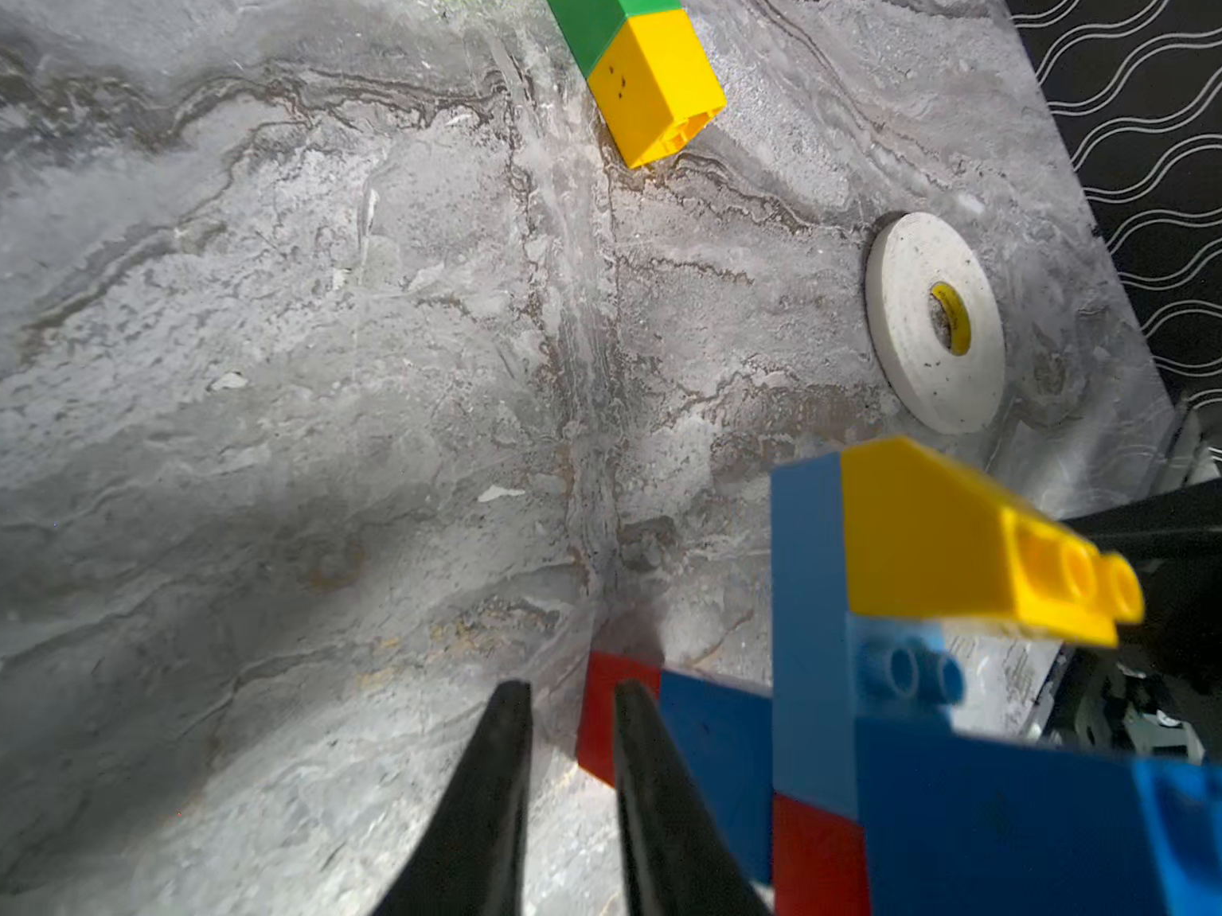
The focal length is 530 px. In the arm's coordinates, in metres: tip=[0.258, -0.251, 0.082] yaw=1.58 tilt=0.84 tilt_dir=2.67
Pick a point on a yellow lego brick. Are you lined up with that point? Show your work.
Yellow lego brick: pixel (952, 549)
Spot straight below the gripper: (463, 654)
Gap right in the image ~ 0.044 m
Gap up in the image ~ 0.027 m
Image right, in the arm's axes = (cos(yaw), sin(yaw)) = (cos(1.58), sin(1.58)) = (-0.009, 1.000)
Image up, in the arm's axes = (-sin(yaw), cos(yaw)) = (-1.000, -0.009)
Move = gap right * image right + gap up * image up = 0.044 * (-0.009, 1.000) + 0.027 * (-1.000, -0.009) = (-0.027, 0.044) m
New position = tip + move = (0.258, -0.251) + (-0.027, 0.044) = (0.231, -0.207) m
Length of the move = sqrt((-0.027)**2 + 0.044**2) = 0.052 m
Lined up (within 0.02 m)? 0.052 >= 0.02, so no
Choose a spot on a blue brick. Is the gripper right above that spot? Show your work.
Blue brick: pixel (856, 668)
Spot straight below the gripper: (463, 654)
Gap right in the image ~ 0.040 m
Gap up in the image ~ 0.008 m, after correcting for the viewing angle (in raw pixels, the point is below the landing spot)
Image right, in the arm's axes = (cos(yaw), sin(yaw)) = (cos(1.58), sin(1.58)) = (-0.009, 1.000)
Image up, in the arm's axes = (-sin(yaw), cos(yaw)) = (-1.000, -0.009)
Move = gap right * image right + gap up * image up = 0.040 * (-0.009, 1.000) + 0.008 * (-1.000, -0.009) = (-0.008, 0.040) m
New position = tip + move = (0.258, -0.251) + (-0.008, 0.040) = (0.250, -0.211) m
Length of the move = sqrt((-0.008)**2 + 0.040**2) = 0.041 m
Lined up (within 0.02 m)? 0.041 >= 0.02, so no
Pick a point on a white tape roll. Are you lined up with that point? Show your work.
White tape roll: pixel (926, 267)
Spot straight below the gripper: (463, 654)
Gap right in the image ~ 0.253 m
Gap up in the image ~ 0.175 m
Image right, in the arm's axes = (cos(yaw), sin(yaw)) = (cos(1.58), sin(1.58)) = (-0.009, 1.000)
Image up, in the arm's axes = (-sin(yaw), cos(yaw)) = (-1.000, -0.009)
Move = gap right * image right + gap up * image up = 0.253 * (-0.009, 1.000) + 0.175 * (-1.000, -0.009) = (-0.177, 0.251) m
New position = tip + move = (0.258, -0.251) + (-0.177, 0.251) = (0.081, 0.000) m
Length of the move = sqrt((-0.177)**2 + 0.251**2) = 0.307 m
Lined up (within 0.02 m)? 0.307 >= 0.02, so no
